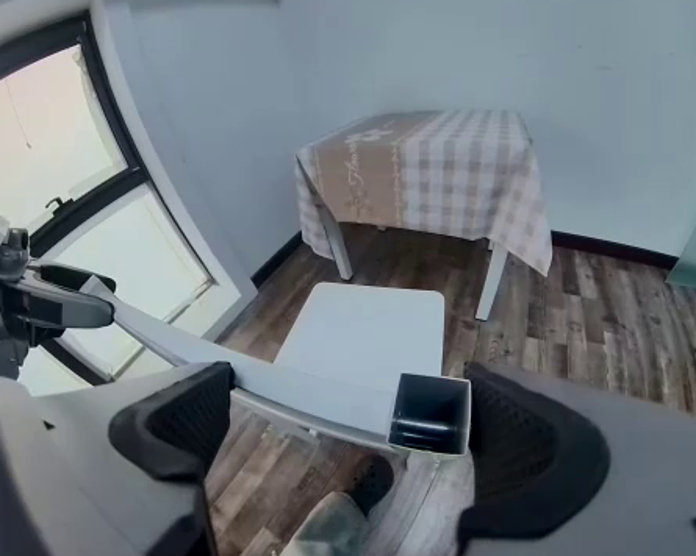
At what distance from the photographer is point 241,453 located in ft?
2.57

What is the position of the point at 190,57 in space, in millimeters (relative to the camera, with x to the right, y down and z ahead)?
(-723, -976, 683)

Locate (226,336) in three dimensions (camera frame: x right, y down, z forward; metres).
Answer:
(-0.665, 0.331, 1.221)

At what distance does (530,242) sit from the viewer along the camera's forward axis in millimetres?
560

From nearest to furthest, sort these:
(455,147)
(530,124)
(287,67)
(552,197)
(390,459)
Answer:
(455,147)
(390,459)
(530,124)
(552,197)
(287,67)

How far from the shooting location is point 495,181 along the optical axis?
0.55 metres

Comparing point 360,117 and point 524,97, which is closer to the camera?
point 524,97

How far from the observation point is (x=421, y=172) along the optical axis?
2.111 ft

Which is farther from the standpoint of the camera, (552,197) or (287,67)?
(287,67)

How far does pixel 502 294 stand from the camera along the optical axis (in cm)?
105.0

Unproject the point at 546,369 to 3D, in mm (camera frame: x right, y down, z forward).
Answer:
(774, 378, 760)

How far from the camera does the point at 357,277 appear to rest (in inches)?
52.89

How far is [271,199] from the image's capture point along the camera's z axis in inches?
53.29

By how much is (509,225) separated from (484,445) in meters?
0.72

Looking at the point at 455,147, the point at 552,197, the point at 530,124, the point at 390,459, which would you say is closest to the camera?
the point at 455,147

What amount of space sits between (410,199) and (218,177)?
0.93m

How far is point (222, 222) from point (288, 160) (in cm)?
59.9

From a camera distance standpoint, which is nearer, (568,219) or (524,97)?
(524,97)

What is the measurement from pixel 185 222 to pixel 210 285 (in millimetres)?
521

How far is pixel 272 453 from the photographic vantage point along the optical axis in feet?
2.55

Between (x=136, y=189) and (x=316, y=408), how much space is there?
1431 millimetres

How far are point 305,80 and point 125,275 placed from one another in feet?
5.14

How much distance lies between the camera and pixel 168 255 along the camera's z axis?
1195mm
